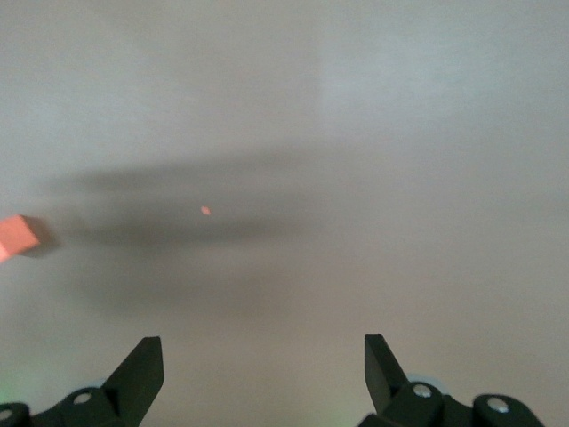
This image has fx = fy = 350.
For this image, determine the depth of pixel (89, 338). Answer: Approx. 67.7 cm
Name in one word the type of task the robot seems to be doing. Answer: grasping
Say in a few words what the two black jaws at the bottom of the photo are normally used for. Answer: gripping and picking up objects
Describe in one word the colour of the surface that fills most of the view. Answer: grey
